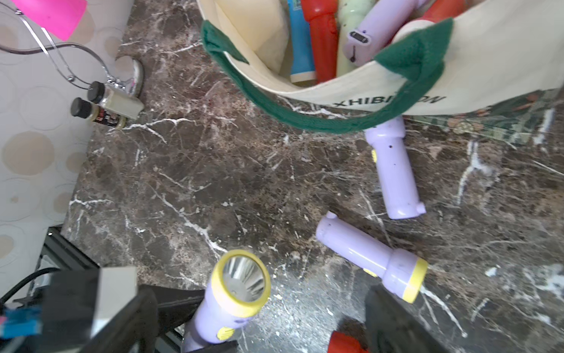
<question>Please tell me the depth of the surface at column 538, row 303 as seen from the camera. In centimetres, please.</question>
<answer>27.7 cm or so.</answer>
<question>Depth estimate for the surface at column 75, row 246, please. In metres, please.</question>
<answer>About 0.605 m.</answer>
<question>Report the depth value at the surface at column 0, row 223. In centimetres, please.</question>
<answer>57.2 cm.</answer>
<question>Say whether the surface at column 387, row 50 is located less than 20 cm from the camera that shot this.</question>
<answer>yes</answer>
